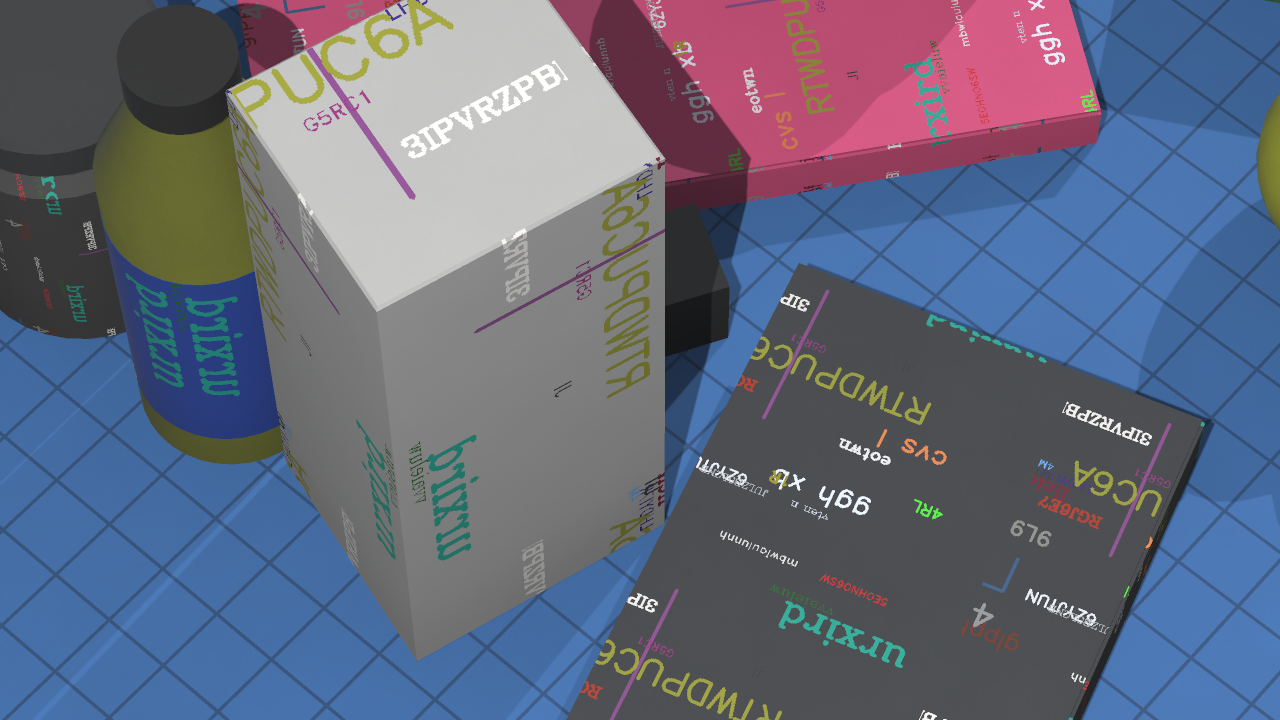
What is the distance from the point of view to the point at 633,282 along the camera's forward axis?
3.472ft

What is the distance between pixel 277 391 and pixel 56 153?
0.088 meters

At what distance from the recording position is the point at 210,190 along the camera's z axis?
1.082 meters

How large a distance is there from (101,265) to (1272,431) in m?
0.326

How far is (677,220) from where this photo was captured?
1.197m

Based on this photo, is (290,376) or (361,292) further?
(290,376)

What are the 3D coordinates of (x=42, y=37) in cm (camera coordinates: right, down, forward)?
(-15.8, -8.5, 114.1)

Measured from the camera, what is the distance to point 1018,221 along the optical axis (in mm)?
1230

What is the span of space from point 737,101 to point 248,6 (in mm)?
145

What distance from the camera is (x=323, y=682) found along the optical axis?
3.807 ft

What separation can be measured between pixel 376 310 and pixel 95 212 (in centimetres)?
17.7

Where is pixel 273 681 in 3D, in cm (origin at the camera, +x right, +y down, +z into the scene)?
(-9.9, 8.7, 116.1)

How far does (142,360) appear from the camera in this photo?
1.161 m

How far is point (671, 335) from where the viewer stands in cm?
120.0

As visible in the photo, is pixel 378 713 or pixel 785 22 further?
pixel 785 22

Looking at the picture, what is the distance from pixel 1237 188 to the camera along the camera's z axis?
1235 mm

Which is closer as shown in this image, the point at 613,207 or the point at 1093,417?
the point at 613,207
